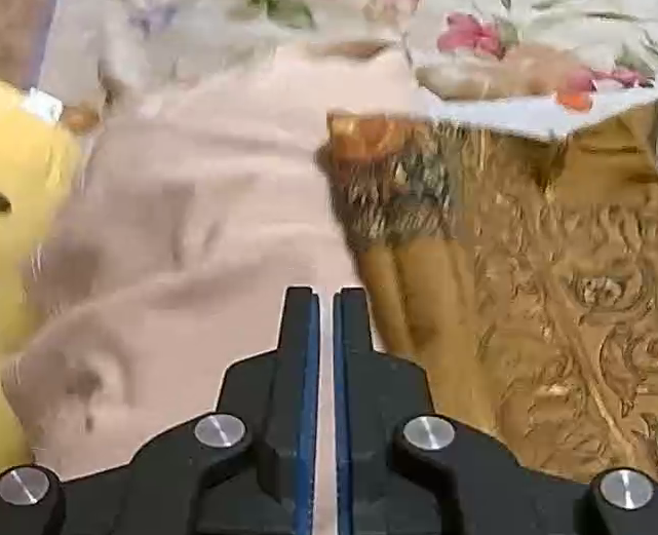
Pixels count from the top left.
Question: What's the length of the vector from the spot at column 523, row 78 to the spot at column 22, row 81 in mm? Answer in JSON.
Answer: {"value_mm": 602}

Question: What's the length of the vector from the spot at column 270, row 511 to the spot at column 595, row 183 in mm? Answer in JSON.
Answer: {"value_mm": 226}

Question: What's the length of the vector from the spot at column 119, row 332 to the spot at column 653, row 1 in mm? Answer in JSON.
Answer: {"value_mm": 999}

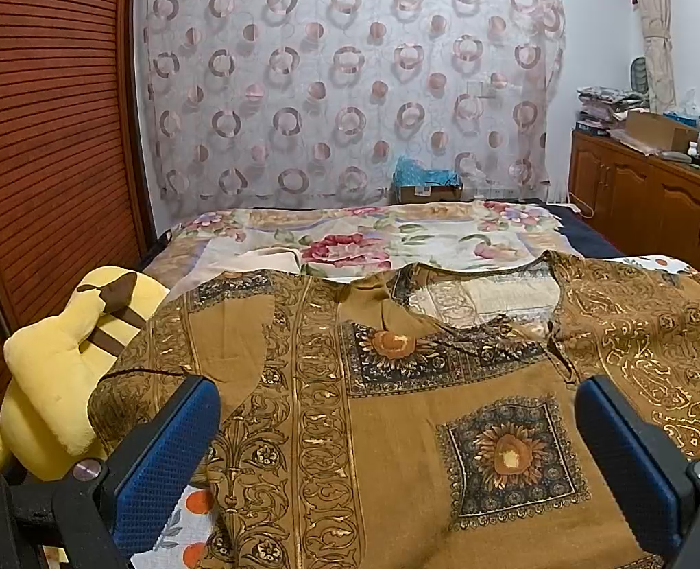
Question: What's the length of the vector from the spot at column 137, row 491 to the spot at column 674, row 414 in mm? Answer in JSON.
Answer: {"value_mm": 361}

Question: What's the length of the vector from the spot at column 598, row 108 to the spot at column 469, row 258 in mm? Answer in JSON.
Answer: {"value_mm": 1453}

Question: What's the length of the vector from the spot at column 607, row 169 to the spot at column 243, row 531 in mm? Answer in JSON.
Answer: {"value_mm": 2233}

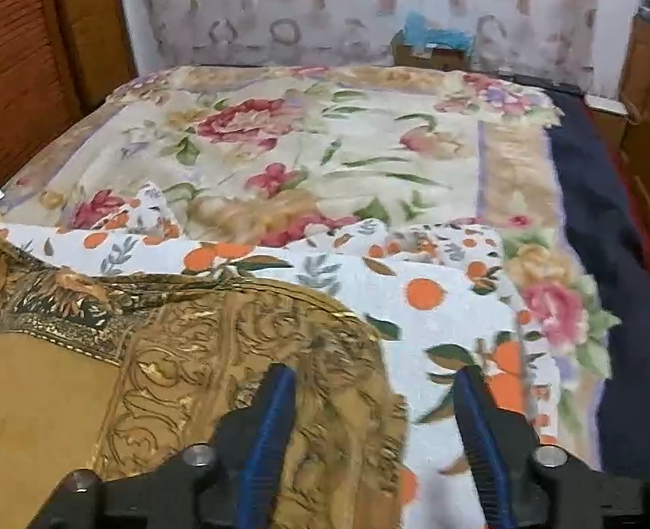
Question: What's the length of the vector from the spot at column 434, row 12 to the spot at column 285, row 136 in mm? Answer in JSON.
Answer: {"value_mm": 1170}

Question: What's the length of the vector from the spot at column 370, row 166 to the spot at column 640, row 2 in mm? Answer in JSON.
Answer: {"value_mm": 1655}

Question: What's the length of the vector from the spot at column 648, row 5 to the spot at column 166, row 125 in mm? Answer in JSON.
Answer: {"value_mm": 1992}

